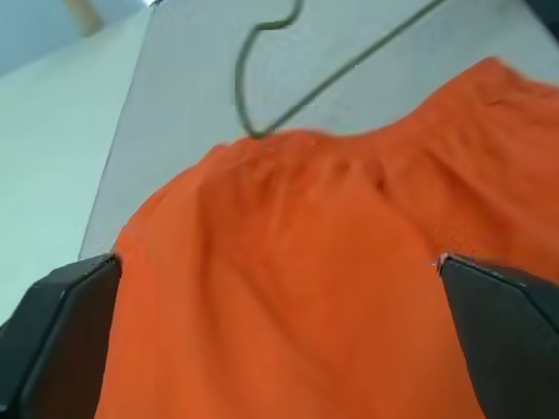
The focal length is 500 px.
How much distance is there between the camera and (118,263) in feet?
0.329

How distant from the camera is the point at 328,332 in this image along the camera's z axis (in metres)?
0.247

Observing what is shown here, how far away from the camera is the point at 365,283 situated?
25.2 cm

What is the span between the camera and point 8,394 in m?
0.057

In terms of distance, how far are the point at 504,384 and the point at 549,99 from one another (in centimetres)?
25.8

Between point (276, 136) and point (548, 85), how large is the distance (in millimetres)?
165

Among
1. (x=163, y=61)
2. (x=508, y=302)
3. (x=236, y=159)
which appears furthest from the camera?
(x=163, y=61)

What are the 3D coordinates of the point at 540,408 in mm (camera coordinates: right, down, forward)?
(39, 30, 75)

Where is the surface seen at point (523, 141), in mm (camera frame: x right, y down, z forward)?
(130, -36, 279)

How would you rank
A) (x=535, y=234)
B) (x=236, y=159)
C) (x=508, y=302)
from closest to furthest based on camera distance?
(x=508, y=302) → (x=535, y=234) → (x=236, y=159)

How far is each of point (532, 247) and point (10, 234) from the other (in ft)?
1.448

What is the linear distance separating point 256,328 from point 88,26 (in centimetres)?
69.3

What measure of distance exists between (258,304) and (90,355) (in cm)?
19.4

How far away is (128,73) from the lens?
607 mm

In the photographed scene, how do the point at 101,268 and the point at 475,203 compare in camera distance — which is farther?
the point at 475,203

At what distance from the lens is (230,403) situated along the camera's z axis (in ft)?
0.771

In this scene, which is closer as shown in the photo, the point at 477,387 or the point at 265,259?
the point at 477,387

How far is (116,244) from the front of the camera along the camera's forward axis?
338 millimetres

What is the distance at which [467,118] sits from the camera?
0.308 m

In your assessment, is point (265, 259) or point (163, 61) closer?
point (265, 259)

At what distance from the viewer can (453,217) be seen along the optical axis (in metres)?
0.264

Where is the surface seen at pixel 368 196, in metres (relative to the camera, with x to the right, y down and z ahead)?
(0.048, -0.007, 0.275)

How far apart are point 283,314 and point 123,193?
234mm
